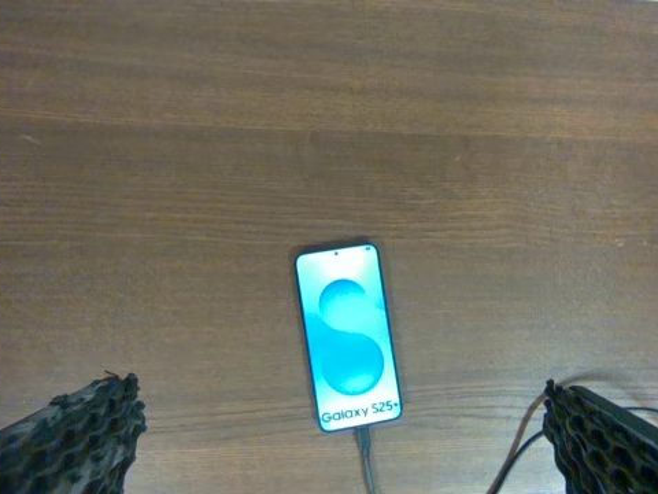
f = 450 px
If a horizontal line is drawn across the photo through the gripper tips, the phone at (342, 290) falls above it.
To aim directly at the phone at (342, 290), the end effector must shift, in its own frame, down.
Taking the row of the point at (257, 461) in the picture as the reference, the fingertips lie above it.
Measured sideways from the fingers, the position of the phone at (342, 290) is 0.4 inches left.
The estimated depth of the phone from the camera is 15.5 inches.
